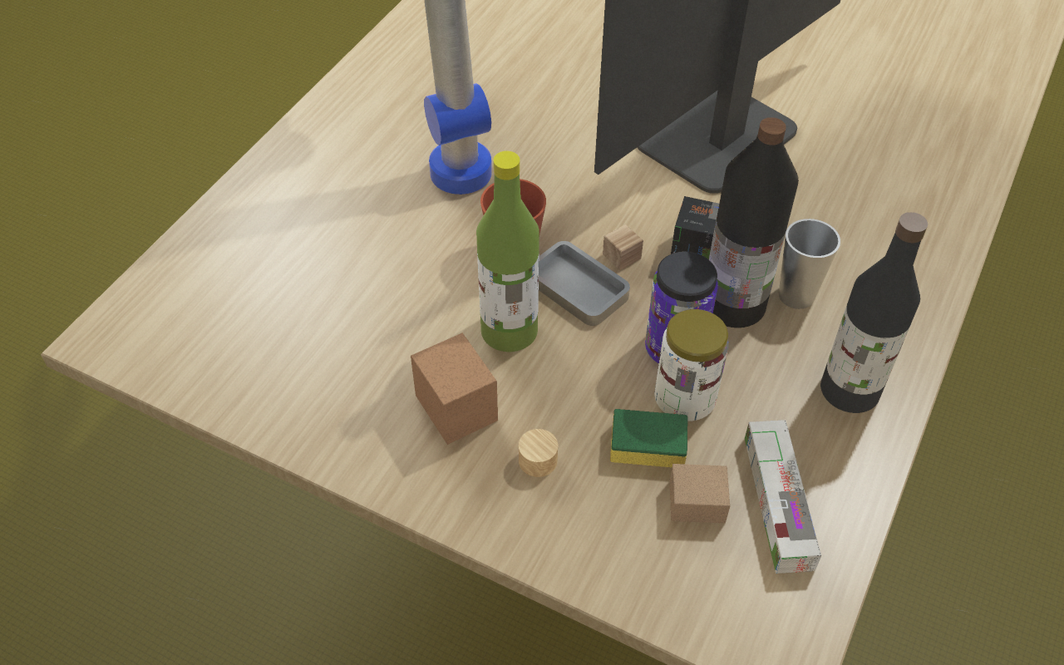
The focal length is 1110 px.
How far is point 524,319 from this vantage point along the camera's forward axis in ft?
4.677

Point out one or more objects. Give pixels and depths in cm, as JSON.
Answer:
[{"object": "box", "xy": [455, 387], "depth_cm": 132.5}]

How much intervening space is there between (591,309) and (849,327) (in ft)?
1.164

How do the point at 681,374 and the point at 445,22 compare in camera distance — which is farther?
the point at 445,22

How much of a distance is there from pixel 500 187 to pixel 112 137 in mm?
1916

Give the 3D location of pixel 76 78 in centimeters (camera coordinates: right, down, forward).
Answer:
(-122.8, -68.4, 300.2)

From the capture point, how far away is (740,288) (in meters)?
1.435

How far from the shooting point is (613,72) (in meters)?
1.407

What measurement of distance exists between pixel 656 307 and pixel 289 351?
0.483m

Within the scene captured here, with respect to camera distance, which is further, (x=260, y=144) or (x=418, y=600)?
(x=418, y=600)

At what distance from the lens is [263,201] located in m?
1.645

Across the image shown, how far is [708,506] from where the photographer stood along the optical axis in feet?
4.192

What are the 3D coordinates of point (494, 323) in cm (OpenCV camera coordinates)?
(-4.9, -1.1, 143.0)

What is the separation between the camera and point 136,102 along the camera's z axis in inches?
115.71

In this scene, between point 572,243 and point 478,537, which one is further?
point 572,243

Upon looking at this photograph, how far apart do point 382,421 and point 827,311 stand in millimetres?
616

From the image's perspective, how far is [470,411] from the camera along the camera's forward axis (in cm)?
134.9

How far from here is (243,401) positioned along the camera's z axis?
4.640 feet
